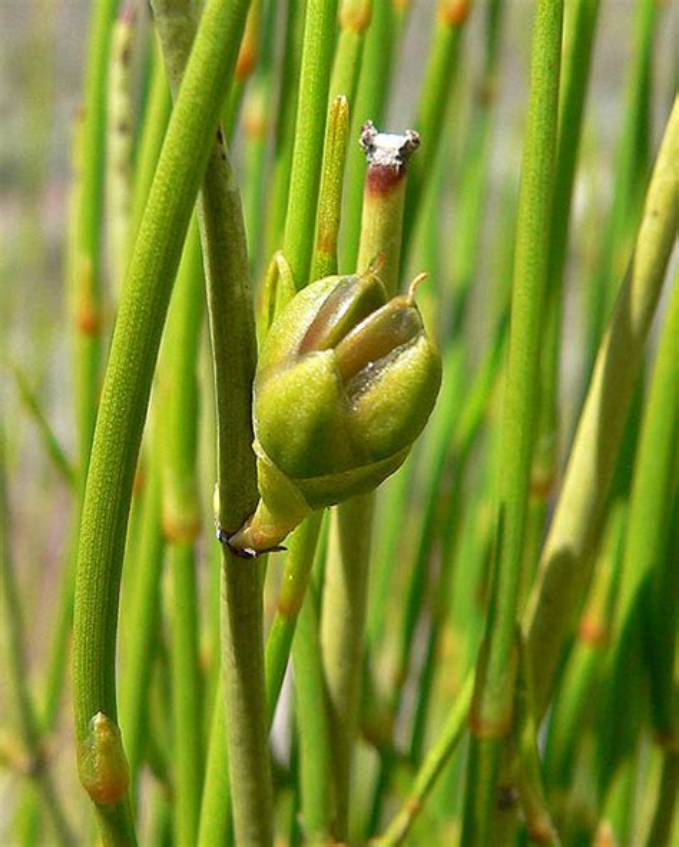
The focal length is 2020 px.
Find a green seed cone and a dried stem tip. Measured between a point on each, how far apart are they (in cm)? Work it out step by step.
Green seed cone: pixel (335, 402), depth ≈ 7.8 cm
Dried stem tip: pixel (387, 146), depth ≈ 8.7 cm
Offset across the image ≈ 1.1 cm
Depth offset = 8.7 - 7.8 = 0.9 cm
Total distance = √(offset across the image² + depth offset²) = √(1.1² + 0.9²) = 1.4 cm
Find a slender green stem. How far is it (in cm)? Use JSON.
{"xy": [231, 459], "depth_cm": 8.3}
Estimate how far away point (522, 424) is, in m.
0.097
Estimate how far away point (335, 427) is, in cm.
7.8
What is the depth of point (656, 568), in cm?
12.0
